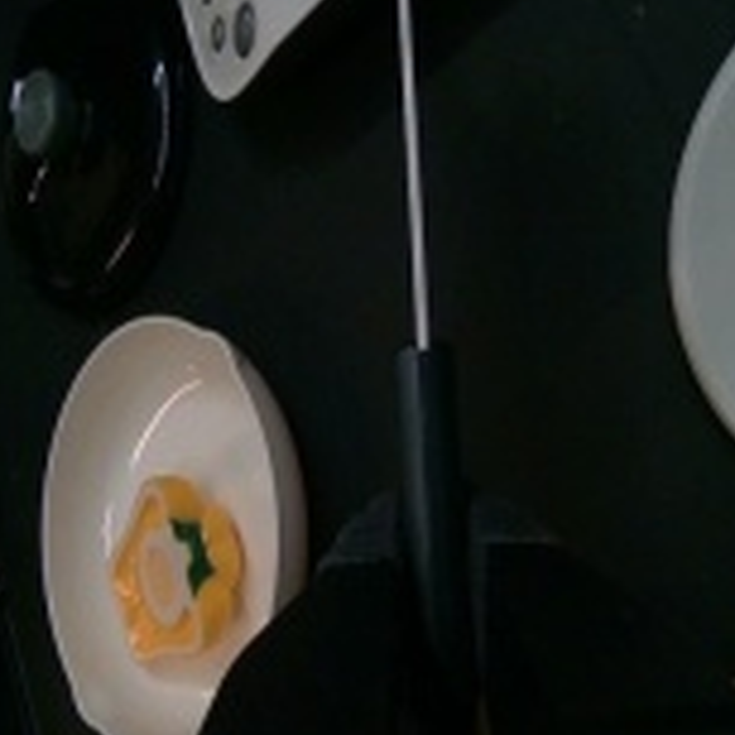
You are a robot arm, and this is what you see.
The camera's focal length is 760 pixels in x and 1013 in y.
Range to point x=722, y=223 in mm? Close to 177 mm.
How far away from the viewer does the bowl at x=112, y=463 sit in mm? About 283 mm.
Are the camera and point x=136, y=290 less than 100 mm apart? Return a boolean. False
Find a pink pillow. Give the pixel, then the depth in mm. This photo doesn't show any pink pillow.
